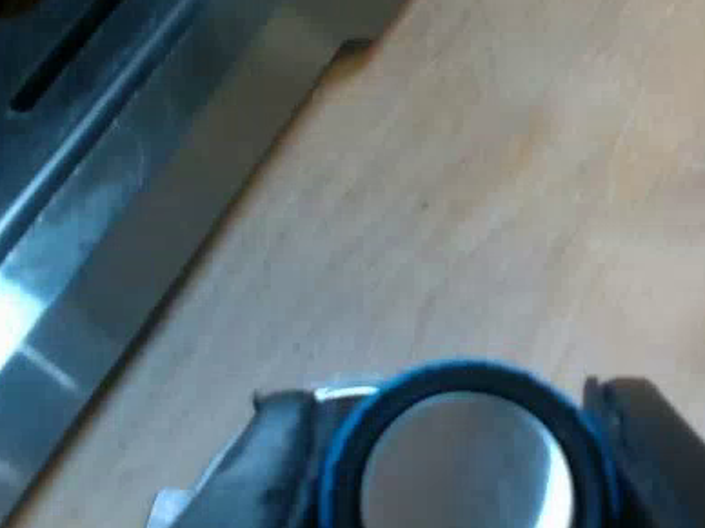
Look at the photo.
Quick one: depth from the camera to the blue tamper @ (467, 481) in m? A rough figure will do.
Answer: 0.09
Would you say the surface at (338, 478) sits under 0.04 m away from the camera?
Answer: nope
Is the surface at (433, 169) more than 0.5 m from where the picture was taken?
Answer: nope
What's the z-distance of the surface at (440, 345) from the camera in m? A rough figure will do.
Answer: 0.25
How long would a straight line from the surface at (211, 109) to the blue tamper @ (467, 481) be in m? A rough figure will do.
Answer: 0.15
